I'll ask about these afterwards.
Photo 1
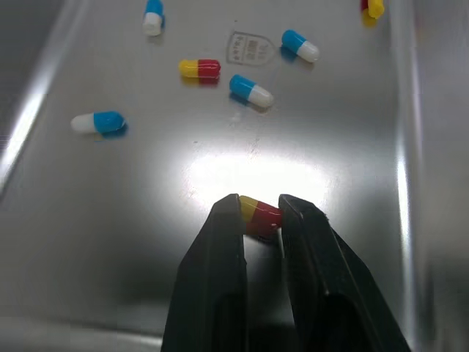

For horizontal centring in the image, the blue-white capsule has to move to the right.
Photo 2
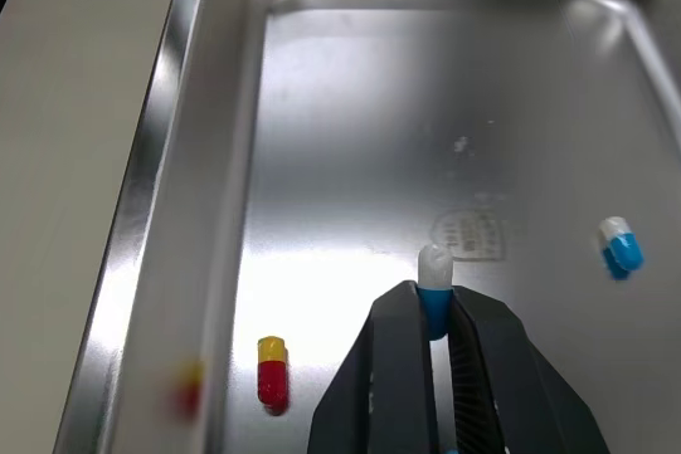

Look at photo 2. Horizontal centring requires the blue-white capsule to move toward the left.
